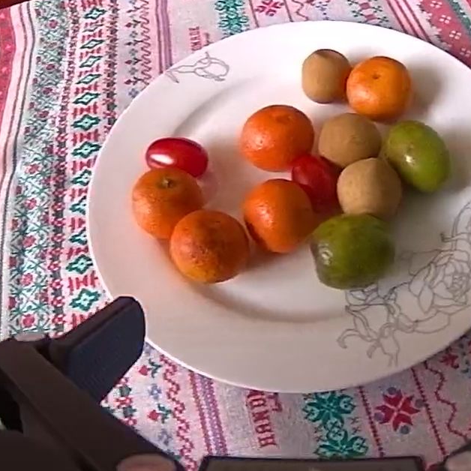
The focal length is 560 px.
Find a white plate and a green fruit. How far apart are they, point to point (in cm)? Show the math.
White plate: pixel (269, 327), depth ≈ 21.1 cm
Green fruit: pixel (352, 250), depth ≈ 20.4 cm
Difference in the image plane ≈ 4.4 cm
Depth difference = 21.1 − 20.4 = 0.7 cm
Straight-line distance = √(difference in the image plane² + depth difference²) = √(4.4² + 0.7²) = 4.5 cm
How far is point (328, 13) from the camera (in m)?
0.338
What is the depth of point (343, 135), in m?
0.244
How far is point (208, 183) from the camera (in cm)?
26.0
